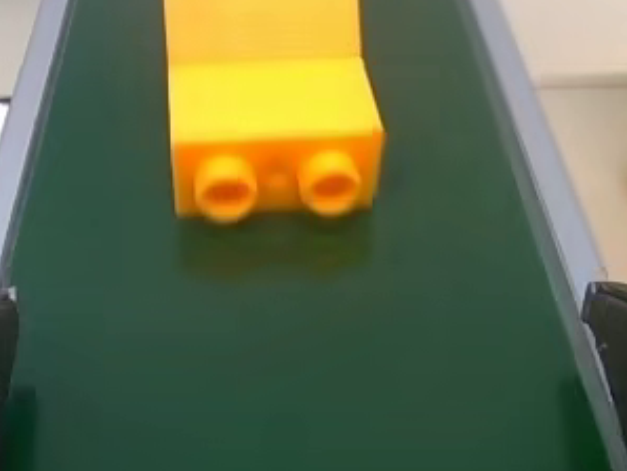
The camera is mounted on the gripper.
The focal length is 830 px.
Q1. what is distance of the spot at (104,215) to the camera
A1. about 5.2 in

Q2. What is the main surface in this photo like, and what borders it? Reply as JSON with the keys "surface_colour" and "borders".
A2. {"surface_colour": "dark green", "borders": "grey rails on the left and right"}

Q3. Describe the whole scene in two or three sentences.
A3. A yellow toy building block with two round studs facing the camera lies on a dark green, slightly shiny surface. Grey rails run along both sides of the surface, and dark gripper parts show at the left and right edges. Beyond the rails the background is pale.

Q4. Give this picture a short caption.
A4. Yellow toy block on green surface

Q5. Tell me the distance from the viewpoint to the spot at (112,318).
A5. about 4.7 in

